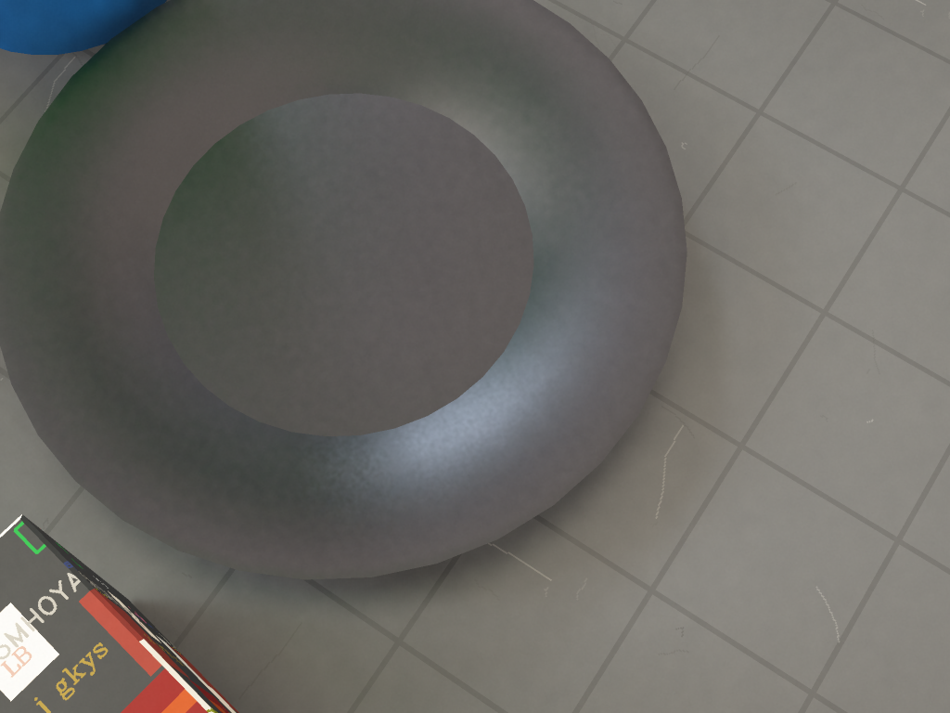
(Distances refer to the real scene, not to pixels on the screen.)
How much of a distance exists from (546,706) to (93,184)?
0.172m

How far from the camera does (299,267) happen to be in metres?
0.340

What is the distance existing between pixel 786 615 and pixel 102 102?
0.214 m

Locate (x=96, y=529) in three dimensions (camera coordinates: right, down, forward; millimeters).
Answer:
(-90, 41, 319)

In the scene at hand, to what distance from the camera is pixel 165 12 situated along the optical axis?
1.168 feet

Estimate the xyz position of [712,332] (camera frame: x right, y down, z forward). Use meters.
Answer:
(0.060, -0.006, 0.336)

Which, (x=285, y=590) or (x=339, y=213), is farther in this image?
(x=339, y=213)

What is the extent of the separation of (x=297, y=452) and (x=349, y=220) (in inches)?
2.53

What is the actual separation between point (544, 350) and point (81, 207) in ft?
0.403

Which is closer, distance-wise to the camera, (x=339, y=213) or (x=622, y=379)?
(x=622, y=379)

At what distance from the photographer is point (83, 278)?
1.088 ft

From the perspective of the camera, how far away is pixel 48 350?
0.322 m

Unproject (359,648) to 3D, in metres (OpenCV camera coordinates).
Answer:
(-0.027, 0.067, 0.308)

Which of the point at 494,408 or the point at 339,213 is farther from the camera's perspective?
the point at 339,213

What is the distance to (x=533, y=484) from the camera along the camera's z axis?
1.010 ft

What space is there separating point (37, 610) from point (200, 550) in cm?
6.9

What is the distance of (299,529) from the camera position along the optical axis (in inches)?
12.02

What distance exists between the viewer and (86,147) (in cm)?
34.4

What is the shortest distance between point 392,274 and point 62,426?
8.8cm

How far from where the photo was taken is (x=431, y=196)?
0.347 metres

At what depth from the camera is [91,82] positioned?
1.144ft
